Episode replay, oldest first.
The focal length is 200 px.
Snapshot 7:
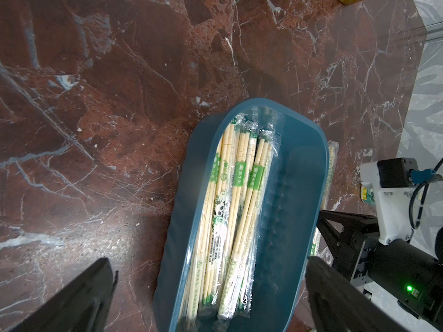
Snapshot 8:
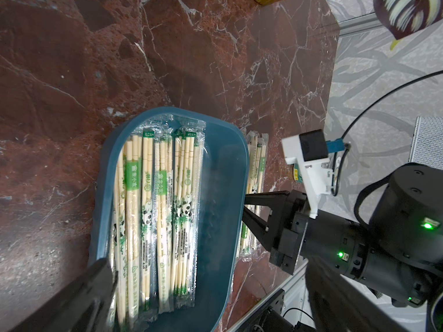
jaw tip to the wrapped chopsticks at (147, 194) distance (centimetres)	13
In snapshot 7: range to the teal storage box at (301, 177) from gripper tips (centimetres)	19
